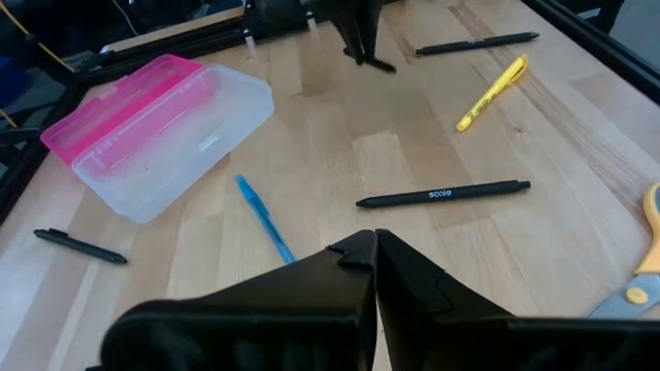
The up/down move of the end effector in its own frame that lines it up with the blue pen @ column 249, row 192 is 6.3 cm down.
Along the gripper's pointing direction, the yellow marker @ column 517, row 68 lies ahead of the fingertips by 29.1 cm.
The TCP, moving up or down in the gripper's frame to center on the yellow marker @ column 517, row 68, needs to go 5.5 cm up.
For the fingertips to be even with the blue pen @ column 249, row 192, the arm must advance 21.8 cm.
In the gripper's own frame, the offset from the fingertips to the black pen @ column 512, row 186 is 13.8 cm to the right, 3.7 cm down and 16.5 cm forward.
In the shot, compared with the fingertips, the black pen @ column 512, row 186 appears higher.
